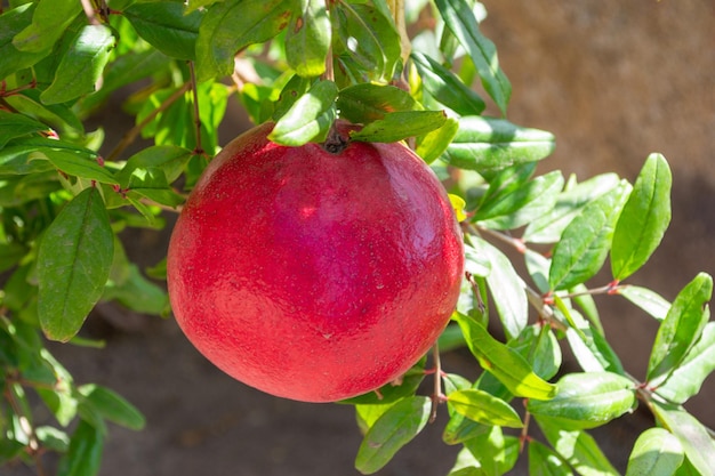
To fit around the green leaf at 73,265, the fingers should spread 24 millimetres.
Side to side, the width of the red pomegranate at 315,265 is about 89 millimetres.
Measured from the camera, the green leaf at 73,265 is 440 millimetres away.
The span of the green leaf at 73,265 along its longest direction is 52 millimetres.
